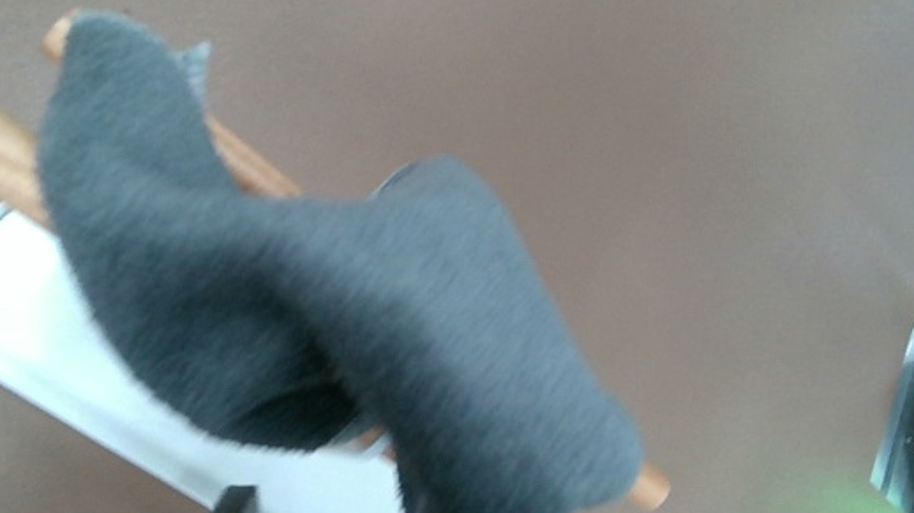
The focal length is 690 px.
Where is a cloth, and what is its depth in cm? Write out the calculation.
Position in the image: (304, 321)
Edges: (58, 82), (594, 505)
Span in the image = sqrt((594 - 58)**2 + (505 - 82)**2) = 683 px
Physical span ~ 12.3 cm
Distance = focal length * physical span / span in the image = 690 * 12.3 / 683 = 12.4 cm
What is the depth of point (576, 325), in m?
0.361
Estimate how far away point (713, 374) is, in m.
0.406
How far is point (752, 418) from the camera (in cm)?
41.6
